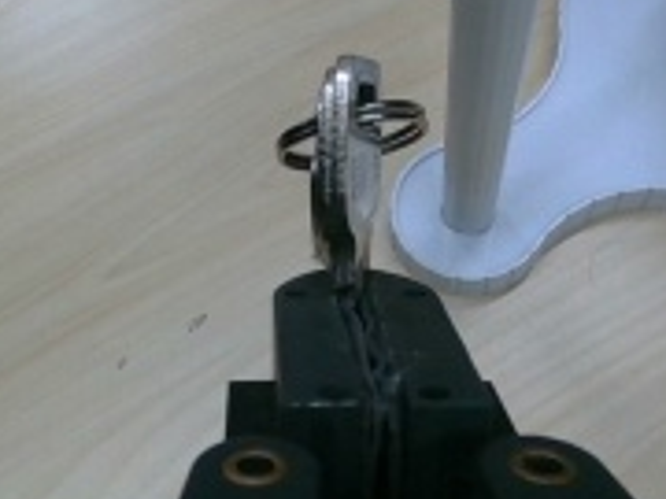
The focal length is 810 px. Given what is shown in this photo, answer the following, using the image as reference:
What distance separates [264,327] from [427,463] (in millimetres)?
233

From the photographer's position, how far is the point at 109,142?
351mm

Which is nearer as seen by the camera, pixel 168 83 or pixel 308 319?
pixel 308 319

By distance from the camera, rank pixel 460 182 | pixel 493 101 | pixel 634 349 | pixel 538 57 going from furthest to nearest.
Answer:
pixel 538 57 > pixel 634 349 > pixel 460 182 > pixel 493 101

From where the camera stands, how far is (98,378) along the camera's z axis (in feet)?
1.006

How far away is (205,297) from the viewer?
1.039 feet

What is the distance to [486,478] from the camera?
7.0cm

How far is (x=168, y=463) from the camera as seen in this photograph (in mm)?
291

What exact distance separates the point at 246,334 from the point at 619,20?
7.68 inches

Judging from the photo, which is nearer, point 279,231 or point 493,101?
point 493,101

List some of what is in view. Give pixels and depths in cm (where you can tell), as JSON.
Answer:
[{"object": "key", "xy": [342, 171]}, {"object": "stand", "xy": [493, 42], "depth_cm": 20.1}]

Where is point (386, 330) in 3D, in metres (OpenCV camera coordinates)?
(0.006, 0.010, 0.095)

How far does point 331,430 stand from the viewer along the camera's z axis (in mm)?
80

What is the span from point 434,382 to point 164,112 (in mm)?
294

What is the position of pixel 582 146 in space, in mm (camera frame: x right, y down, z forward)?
(94, -39, 312)

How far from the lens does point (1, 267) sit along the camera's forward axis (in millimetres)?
331

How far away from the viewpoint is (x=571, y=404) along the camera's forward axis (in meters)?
0.287

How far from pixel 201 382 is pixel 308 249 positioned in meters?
0.067
